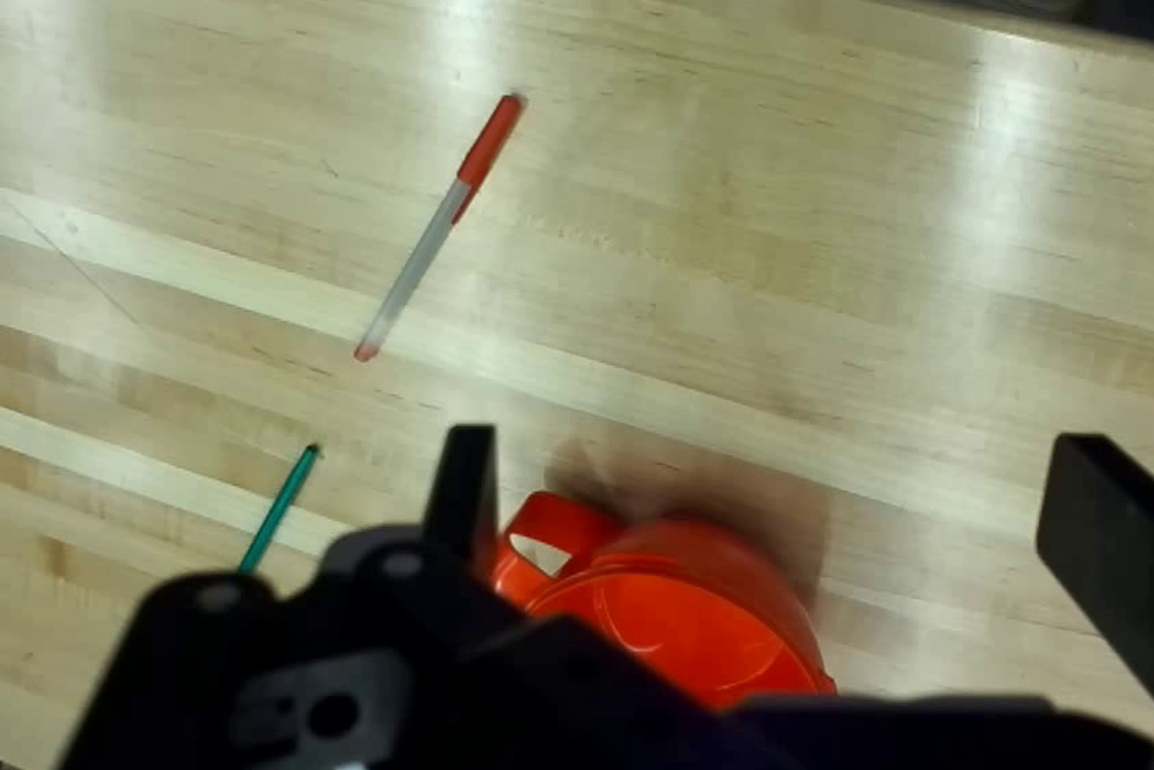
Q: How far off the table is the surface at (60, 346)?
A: 0.000 m
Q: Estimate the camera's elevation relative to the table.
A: 0.411 m
